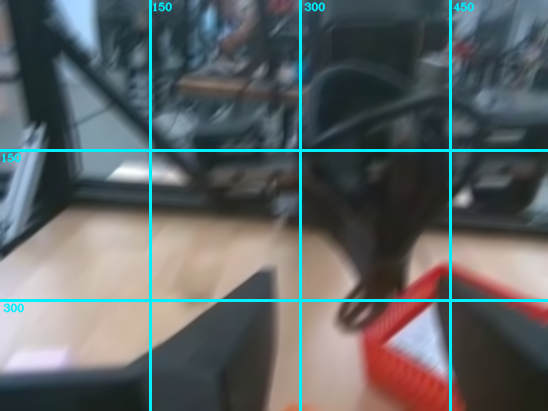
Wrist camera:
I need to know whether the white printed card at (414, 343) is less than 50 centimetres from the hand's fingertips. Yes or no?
yes

